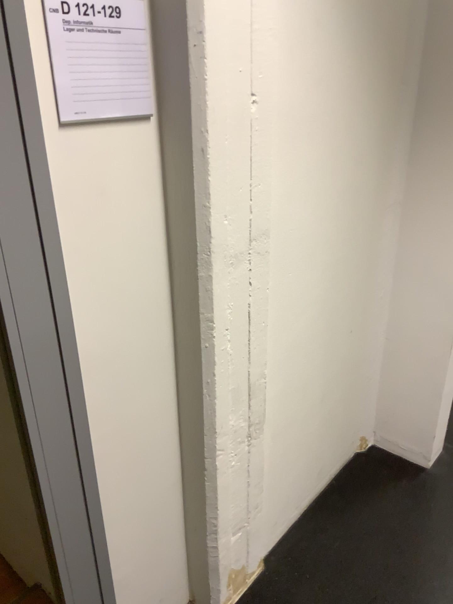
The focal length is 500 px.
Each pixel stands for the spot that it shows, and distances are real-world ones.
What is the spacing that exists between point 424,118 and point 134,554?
1638mm

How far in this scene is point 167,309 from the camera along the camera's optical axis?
1.22m

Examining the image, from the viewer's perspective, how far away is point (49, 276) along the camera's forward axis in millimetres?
941

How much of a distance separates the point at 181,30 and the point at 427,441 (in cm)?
184

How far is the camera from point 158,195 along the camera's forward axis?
110 cm

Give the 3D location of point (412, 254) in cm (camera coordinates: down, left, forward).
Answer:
(-15, -71, 187)

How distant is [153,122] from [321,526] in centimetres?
157

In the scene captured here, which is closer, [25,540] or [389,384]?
[25,540]

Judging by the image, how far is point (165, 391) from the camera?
1.30 m

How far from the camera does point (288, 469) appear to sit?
174 centimetres

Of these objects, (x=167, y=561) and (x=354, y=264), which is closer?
(x=167, y=561)

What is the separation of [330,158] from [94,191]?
0.74 m

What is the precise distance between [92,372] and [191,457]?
44cm

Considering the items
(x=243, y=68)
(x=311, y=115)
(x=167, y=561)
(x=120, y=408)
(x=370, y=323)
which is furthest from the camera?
(x=370, y=323)

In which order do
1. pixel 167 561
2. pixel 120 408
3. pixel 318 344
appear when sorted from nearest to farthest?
pixel 120 408, pixel 167 561, pixel 318 344

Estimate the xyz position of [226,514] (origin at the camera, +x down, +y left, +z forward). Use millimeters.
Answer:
(652, -3, 1480)

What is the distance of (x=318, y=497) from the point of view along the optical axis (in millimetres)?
1993

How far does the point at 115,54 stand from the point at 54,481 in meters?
0.89

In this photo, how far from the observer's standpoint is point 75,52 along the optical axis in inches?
34.1

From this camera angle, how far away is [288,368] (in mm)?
1522

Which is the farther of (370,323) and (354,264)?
(370,323)

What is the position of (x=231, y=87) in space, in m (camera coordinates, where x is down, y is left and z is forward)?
(-0.43, -0.01, 1.01)

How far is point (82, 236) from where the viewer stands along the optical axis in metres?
0.98
